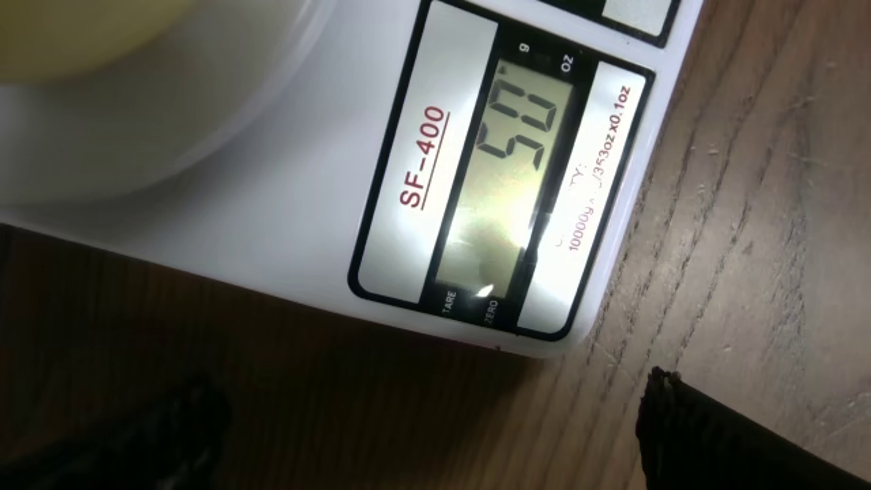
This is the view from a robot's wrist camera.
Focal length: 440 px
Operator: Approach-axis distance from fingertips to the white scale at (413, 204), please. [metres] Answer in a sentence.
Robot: Along where the gripper points, the separation between its tips and the white scale at (413, 204) is 0.02 metres.
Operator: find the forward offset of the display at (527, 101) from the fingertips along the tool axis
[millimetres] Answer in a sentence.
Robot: Ignoring sideways offset, the display at (527, 101) is ahead of the fingertips along the gripper's axis by 33 millimetres.
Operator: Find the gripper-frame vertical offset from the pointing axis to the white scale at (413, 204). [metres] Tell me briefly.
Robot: It's 0.04 metres up.
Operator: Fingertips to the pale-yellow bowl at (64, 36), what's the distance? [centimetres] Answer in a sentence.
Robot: The gap from the gripper tips to the pale-yellow bowl at (64, 36) is around 10 centimetres.
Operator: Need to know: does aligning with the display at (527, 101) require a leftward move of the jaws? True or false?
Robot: false
